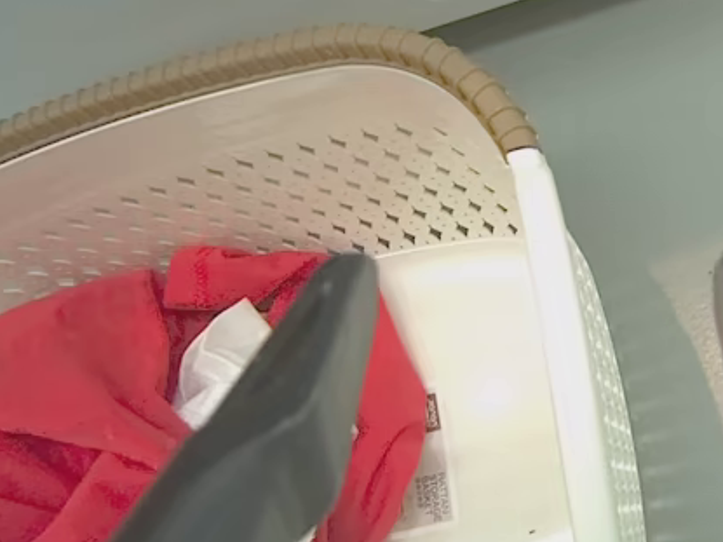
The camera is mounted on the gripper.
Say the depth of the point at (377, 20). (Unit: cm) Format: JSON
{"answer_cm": 37.3}
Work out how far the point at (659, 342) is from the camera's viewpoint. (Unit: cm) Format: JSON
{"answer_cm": 32.2}
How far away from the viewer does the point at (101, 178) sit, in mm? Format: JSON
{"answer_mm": 325}
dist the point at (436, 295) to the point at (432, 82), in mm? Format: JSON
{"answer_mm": 152}
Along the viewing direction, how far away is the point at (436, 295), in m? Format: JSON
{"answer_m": 0.369}
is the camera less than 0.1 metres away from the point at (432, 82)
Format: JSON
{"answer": false}
